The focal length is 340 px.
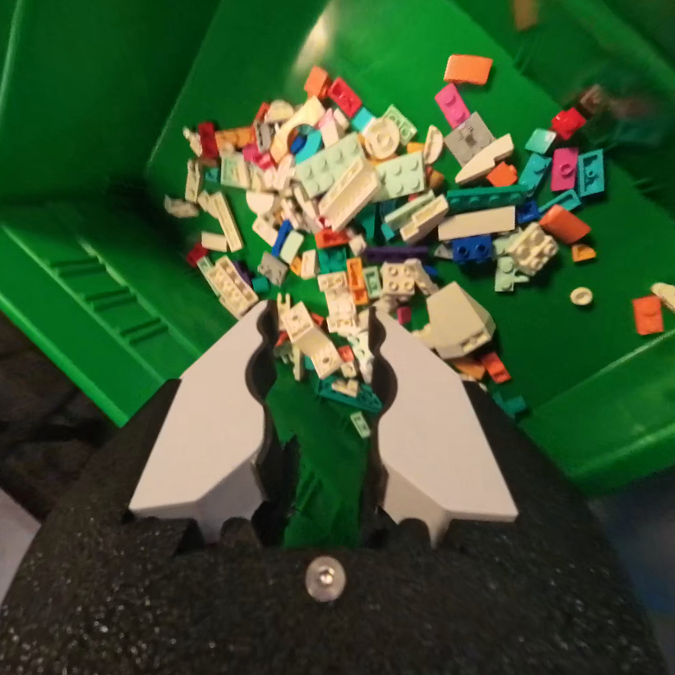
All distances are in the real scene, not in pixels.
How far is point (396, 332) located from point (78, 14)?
17.4 centimetres

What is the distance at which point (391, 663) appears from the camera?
0.041 metres

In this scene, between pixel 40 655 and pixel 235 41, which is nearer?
pixel 40 655

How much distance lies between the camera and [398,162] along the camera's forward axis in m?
0.158

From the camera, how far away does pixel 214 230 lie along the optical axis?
207mm

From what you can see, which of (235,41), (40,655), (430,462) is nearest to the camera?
(40,655)

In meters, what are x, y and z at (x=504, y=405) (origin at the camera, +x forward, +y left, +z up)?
(0.183, -0.088, -0.037)

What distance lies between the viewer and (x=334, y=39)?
0.159 metres

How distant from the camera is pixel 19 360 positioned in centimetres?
145.8

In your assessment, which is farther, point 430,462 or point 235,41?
point 235,41

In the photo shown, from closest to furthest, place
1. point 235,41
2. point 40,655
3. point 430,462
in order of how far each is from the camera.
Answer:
point 40,655, point 430,462, point 235,41

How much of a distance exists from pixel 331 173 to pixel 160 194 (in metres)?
0.117

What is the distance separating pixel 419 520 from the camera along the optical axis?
0.199 ft

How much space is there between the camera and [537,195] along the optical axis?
0.157 metres

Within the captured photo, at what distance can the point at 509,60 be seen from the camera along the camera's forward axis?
14.5 centimetres

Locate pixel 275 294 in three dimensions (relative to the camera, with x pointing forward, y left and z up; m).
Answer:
(0.209, 0.039, 0.026)

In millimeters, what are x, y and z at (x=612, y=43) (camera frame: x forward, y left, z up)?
(103, -78, 84)

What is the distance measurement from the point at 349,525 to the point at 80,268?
0.191 m

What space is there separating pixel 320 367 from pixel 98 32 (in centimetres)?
18.0

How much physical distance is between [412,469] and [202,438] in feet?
0.152

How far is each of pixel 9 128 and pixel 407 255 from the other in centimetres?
18.8

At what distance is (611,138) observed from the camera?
0.446 ft
